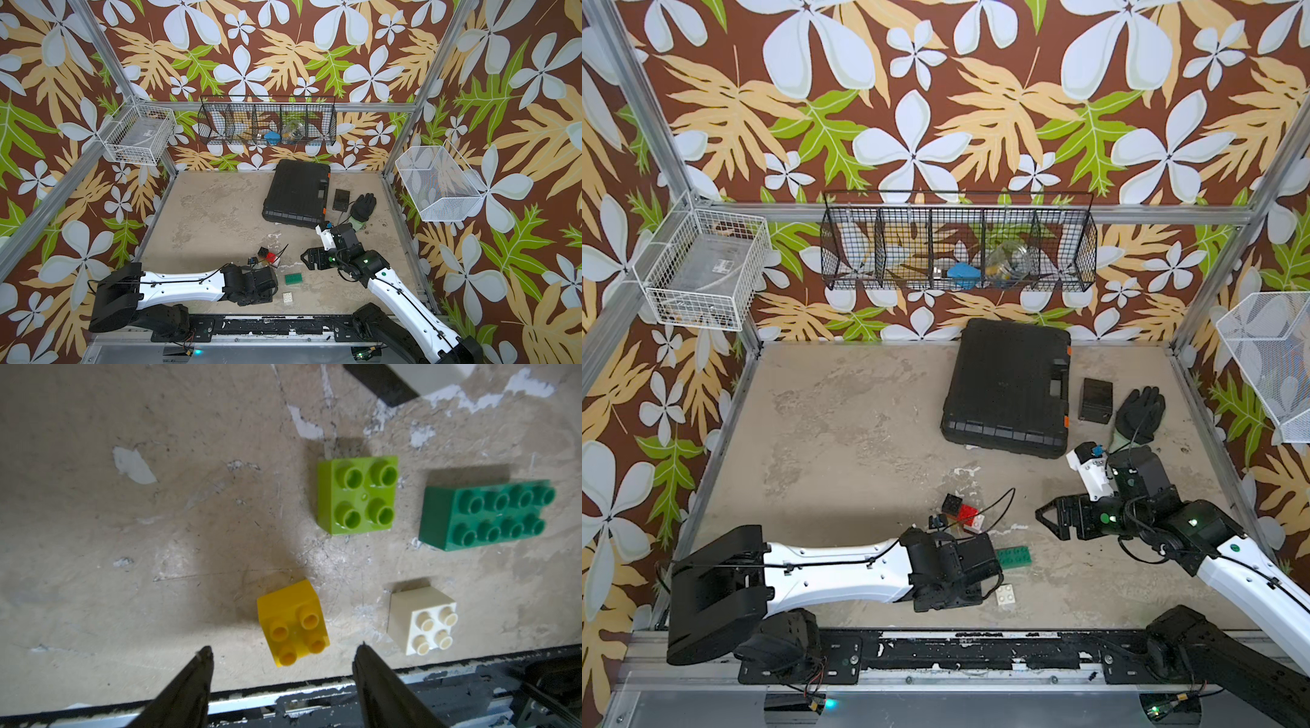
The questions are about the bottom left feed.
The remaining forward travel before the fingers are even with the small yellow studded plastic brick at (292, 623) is 0.014 m.
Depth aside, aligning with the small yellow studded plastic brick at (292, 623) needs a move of 0.002 m to the right and 0.006 m up.
